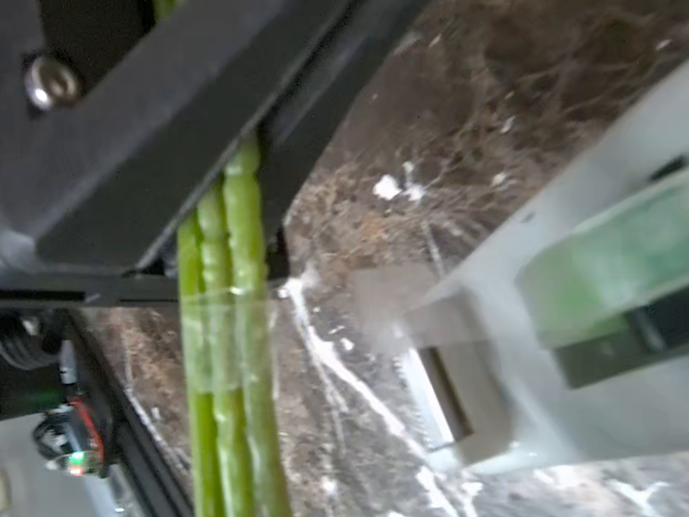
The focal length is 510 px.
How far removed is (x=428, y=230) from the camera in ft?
0.575

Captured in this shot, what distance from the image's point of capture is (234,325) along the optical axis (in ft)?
0.225

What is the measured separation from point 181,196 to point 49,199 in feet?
0.058

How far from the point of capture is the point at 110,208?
0.068 meters

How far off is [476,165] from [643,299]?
0.086 meters

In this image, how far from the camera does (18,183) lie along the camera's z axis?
6.5cm

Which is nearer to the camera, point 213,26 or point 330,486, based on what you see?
point 213,26

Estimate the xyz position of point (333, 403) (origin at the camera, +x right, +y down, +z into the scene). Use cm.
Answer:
(-0.5, 5.6, 20.7)

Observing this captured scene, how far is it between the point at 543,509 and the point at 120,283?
133 millimetres

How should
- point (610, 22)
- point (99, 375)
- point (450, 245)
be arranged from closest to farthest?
1. point (610, 22)
2. point (450, 245)
3. point (99, 375)

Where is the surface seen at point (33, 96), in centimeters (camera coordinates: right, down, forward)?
(-4.3, -2.1, 6.7)

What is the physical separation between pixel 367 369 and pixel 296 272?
52 mm

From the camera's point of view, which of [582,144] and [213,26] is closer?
[213,26]

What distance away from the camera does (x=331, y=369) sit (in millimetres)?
208

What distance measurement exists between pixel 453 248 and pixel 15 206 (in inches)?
5.11

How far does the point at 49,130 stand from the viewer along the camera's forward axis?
0.065m

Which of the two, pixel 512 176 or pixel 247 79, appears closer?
pixel 247 79

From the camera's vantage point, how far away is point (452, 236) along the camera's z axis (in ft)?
0.555

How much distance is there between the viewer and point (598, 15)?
142mm

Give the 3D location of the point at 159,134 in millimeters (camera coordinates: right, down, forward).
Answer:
(-24, -14, 64)

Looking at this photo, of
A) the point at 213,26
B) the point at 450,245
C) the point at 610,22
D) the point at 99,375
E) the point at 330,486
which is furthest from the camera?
the point at 99,375

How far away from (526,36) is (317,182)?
87 millimetres

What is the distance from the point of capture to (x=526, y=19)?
154 millimetres
